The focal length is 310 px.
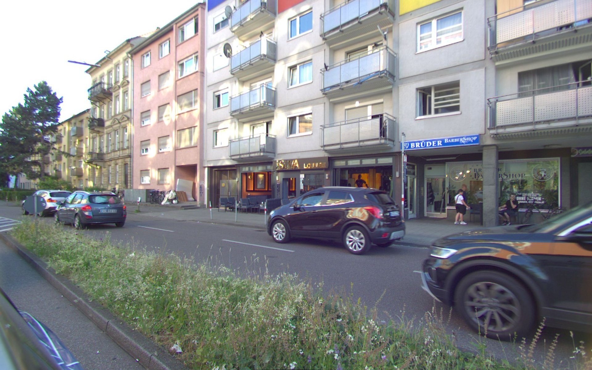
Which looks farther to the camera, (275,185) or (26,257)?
(275,185)

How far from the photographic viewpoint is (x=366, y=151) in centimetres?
1484

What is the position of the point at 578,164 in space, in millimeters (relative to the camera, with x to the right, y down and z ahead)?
(11245, -740, 12056)

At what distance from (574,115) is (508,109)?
1.76 metres

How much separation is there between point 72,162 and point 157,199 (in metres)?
29.9

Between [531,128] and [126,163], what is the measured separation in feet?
113

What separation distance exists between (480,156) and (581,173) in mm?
3496

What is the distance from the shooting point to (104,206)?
1151 centimetres

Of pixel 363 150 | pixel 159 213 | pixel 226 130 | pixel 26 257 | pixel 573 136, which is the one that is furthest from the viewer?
pixel 226 130

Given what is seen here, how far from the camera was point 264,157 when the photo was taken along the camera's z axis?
18.7 m

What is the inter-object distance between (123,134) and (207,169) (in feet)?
53.2

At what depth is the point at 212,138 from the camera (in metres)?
23.0

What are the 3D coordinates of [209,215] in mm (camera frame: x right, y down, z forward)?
(-5101, 1904, 19197)

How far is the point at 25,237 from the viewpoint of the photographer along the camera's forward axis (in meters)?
8.43

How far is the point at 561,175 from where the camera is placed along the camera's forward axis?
15046mm

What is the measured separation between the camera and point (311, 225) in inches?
332

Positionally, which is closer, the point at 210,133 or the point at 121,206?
the point at 121,206

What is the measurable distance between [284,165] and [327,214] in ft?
34.1

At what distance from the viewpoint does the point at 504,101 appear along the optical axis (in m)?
10.7

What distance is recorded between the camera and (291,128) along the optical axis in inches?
724

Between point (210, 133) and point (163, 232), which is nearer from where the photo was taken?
point (163, 232)

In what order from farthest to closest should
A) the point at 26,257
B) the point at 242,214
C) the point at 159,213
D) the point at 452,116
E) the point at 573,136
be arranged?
1. the point at 159,213
2. the point at 242,214
3. the point at 452,116
4. the point at 573,136
5. the point at 26,257

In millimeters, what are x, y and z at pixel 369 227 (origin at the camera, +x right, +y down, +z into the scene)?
(1850, 994, 7293)
